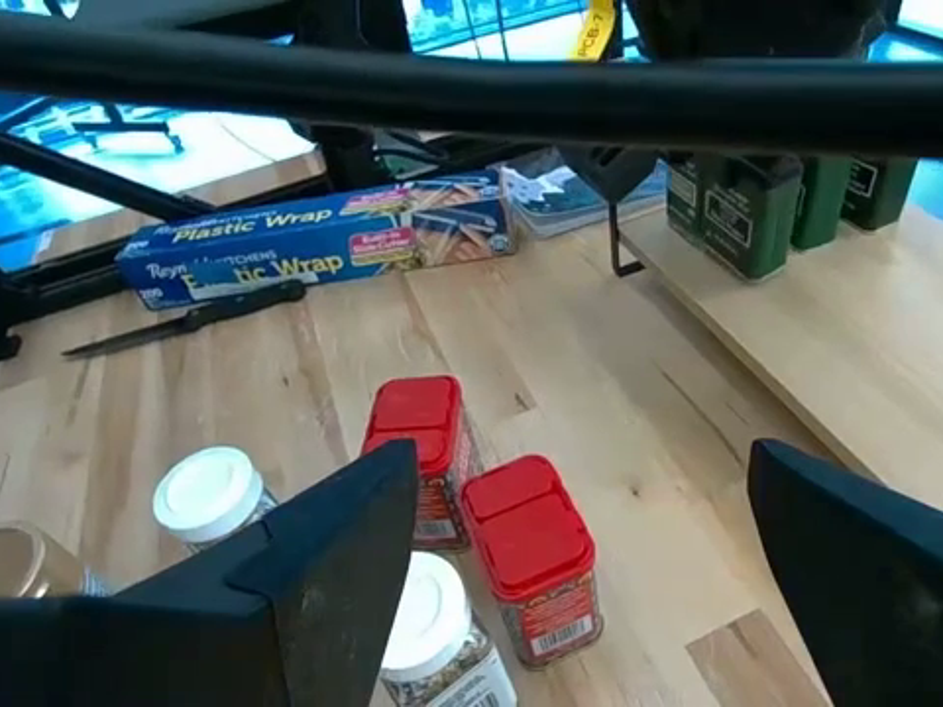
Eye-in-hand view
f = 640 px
Operator: Which direction, right or left, would the tan lid need to go to end up on the other side of the white-lidded jar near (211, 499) as seen by the camera?
Robot: Right
Operator: Which direction, right or left, would the white-lidded jar travel in this view if relocated farther from the gripper on the same side?
Robot: Left
